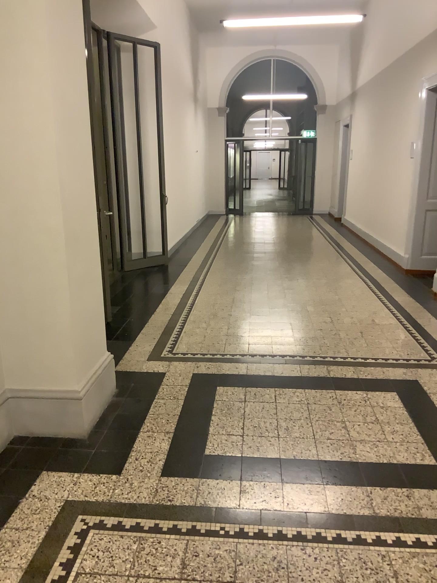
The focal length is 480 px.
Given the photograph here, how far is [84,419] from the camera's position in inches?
109

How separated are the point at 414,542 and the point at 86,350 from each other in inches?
77.8

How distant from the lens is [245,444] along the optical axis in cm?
268

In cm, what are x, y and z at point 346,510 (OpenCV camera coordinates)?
(57, 100, 216)

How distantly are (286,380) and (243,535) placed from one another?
154 cm

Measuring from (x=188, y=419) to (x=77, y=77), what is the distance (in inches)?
81.4

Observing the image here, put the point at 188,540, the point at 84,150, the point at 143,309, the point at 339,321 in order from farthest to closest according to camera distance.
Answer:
1. the point at 143,309
2. the point at 339,321
3. the point at 84,150
4. the point at 188,540

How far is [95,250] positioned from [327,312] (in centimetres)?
273

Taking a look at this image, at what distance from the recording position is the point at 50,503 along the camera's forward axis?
2.20m

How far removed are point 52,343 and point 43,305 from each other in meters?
0.23

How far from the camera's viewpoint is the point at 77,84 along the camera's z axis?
2.66 meters

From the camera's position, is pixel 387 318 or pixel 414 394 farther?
pixel 387 318

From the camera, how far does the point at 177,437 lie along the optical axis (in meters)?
2.75

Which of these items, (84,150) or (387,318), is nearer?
(84,150)

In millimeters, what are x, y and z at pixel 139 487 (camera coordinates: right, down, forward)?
(-377, 967, 2314)

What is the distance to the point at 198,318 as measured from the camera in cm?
473

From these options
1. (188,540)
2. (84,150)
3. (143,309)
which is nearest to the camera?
(188,540)

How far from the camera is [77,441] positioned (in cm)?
270

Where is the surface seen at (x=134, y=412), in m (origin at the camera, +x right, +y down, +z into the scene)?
(-0.52, 0.79, 3.02)

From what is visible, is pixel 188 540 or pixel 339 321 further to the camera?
pixel 339 321

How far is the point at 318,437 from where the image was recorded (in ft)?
8.97

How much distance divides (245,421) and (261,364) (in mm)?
856

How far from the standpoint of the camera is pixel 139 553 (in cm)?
193
